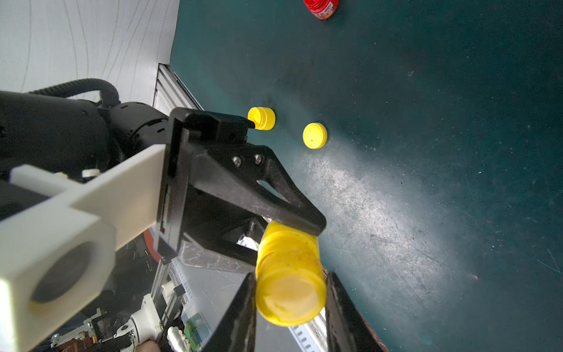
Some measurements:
Does the yellow lid at (315, 131) measure wider than 0.7 inches across?
Yes.
Planning a pinch grasp on the small yellow plastic paint jar at (290, 275): how wide is it?
Close to 1.2 inches.
What depth does the camera see the yellow lid at (315, 131) at?
That's 10.6 inches.
